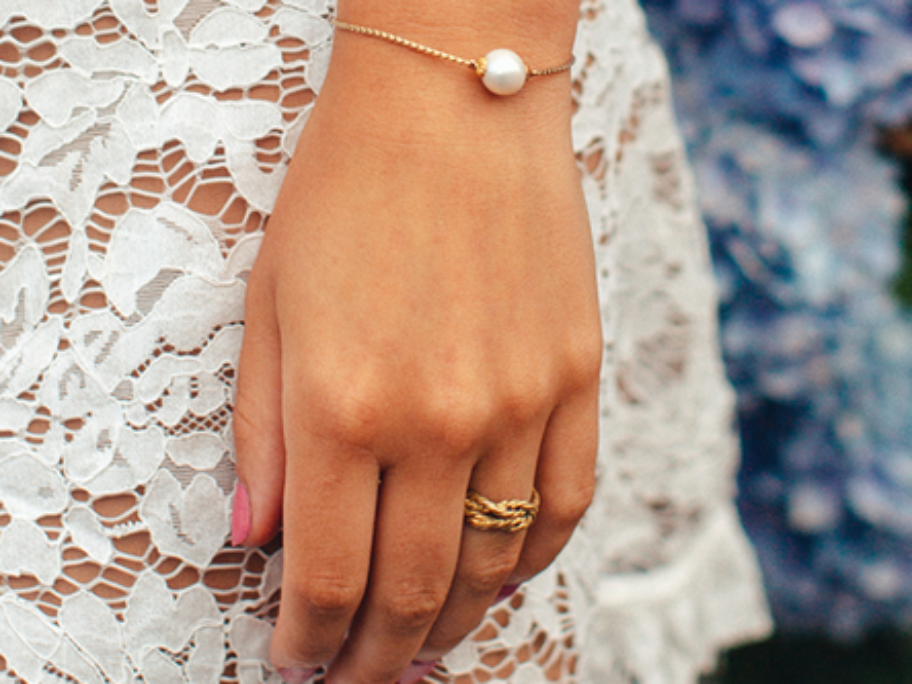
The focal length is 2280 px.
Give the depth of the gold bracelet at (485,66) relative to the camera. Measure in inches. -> Somewhere near 20.6in.
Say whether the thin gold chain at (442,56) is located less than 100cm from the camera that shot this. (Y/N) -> Y
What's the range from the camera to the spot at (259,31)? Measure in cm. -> The depth is 55.1cm.
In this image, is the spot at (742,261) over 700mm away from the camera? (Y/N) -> Y
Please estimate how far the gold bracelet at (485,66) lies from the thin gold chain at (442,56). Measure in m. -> 0.010m or so.
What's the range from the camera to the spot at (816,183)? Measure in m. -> Around 0.824m.
